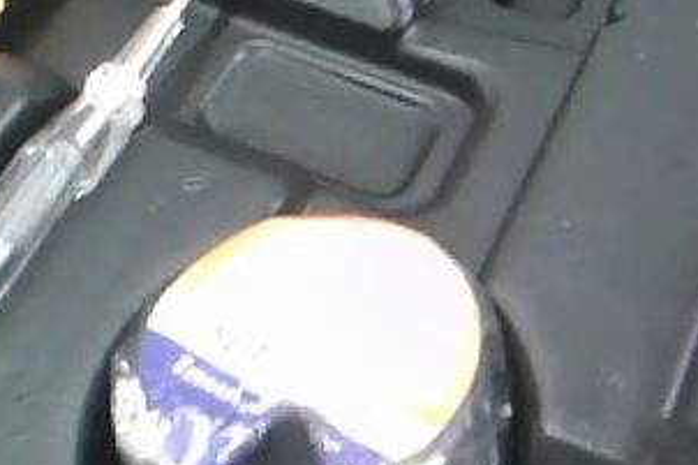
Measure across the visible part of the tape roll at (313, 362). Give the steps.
Real size ≈ 5.1 cm
Edge pixels: (140, 323), (499, 437)
Apparent size = √((499 − 140)² + (437 − 323)²) = 377 px
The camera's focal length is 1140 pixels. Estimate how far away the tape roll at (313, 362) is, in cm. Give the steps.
Depth = focal length × real size ÷ apparent size = 1140 × 5.1 ÷ 377 = 15.4 cm
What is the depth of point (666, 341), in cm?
17.0
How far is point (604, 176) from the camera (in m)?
0.185
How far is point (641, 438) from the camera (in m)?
0.163
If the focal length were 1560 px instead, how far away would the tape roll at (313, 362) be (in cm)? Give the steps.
Depth = focal length × real size ÷ apparent size = 1560 × 5.1 ÷ 377 = 21.1 cm
